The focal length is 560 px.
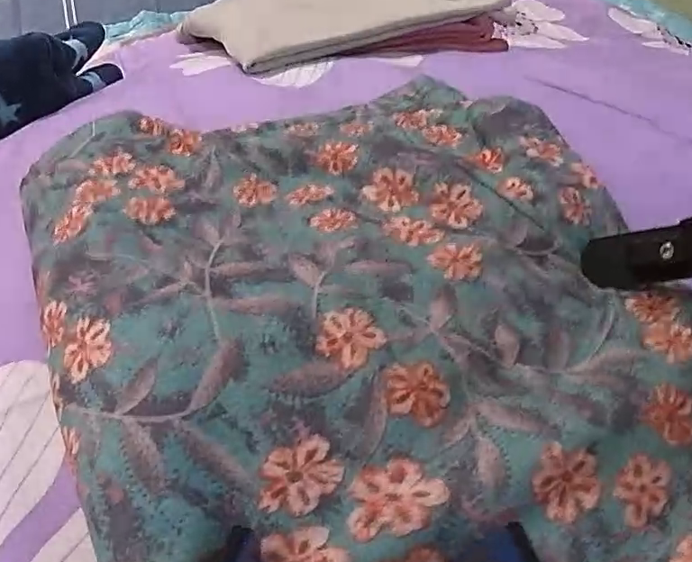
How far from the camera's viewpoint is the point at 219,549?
10.5cm

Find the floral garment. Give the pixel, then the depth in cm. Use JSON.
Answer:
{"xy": [386, 389], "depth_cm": 13.4}

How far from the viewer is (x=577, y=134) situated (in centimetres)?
28.1

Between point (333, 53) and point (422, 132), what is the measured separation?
169 mm

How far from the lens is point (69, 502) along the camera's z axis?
13.9 centimetres

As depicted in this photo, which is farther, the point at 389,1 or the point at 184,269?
the point at 389,1

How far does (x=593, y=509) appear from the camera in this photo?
0.370 ft

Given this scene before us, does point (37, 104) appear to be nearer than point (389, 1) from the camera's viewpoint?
Yes

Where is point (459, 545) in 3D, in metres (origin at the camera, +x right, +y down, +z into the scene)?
(0.024, 0.055, 0.106)

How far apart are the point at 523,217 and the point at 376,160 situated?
67 mm

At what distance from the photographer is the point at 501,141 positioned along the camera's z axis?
237mm

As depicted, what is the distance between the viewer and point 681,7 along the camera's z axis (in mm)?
825

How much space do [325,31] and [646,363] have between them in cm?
32.4

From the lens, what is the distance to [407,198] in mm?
210

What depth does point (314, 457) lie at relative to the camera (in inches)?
4.80

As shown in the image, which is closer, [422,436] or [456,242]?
[422,436]

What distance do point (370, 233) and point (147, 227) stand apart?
3.11 inches

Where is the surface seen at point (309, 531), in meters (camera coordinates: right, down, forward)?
(-0.008, 0.053, 0.110)
